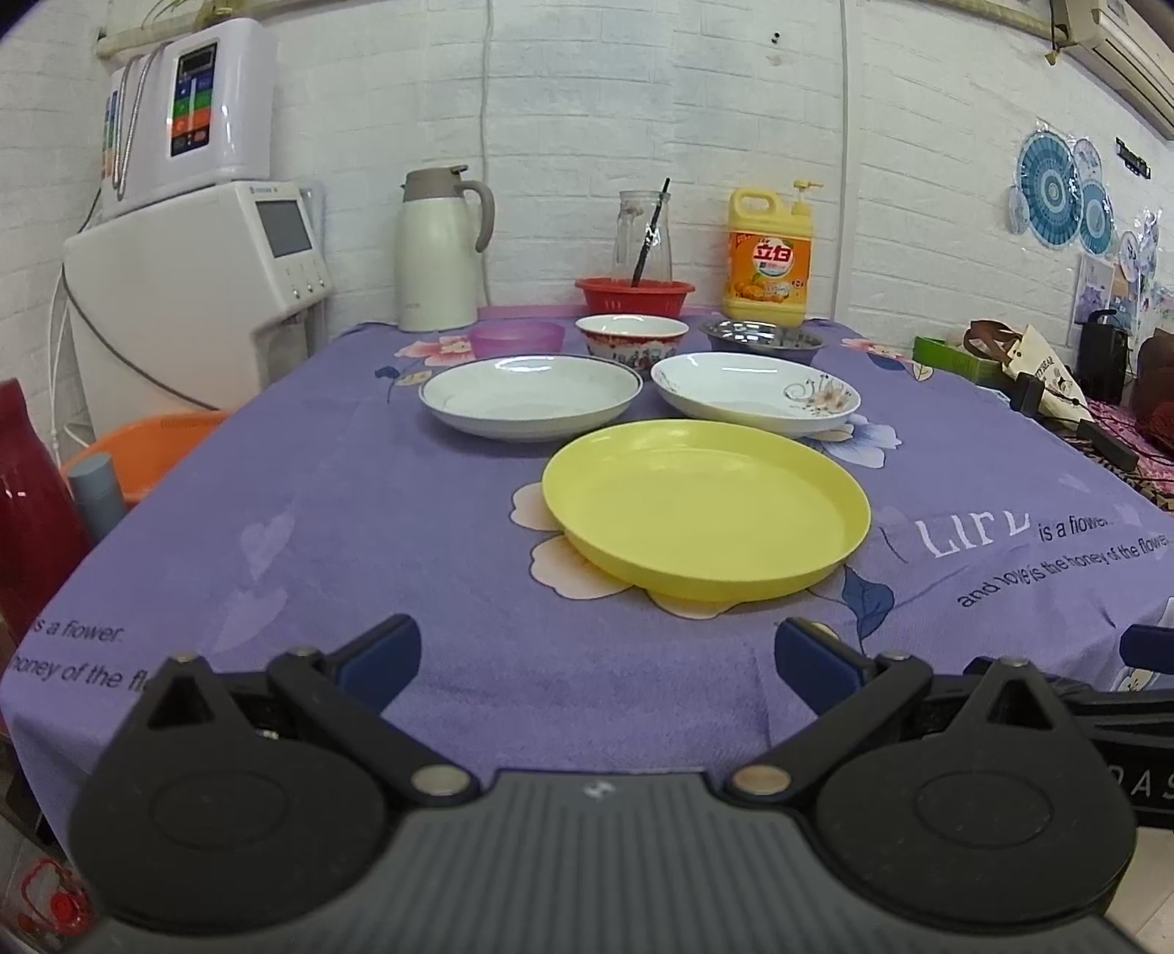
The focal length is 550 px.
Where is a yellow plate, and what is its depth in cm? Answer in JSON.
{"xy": [706, 511], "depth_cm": 30.2}
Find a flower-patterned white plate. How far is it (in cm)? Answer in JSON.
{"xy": [789, 398], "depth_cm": 47.1}
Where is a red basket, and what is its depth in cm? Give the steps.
Position in the image: (609, 296)
Endpoints: (585, 294), (684, 299)
Apparent span = √((684 - 585)² + (299 - 294)²) = 99 px
True span ≈ 14.5 cm
Depth = focal length × true span / apparent span = 550 × 14.5 / 99 = 80.6 cm
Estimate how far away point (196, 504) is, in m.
0.289
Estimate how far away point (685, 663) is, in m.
0.196
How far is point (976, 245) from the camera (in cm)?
92.3
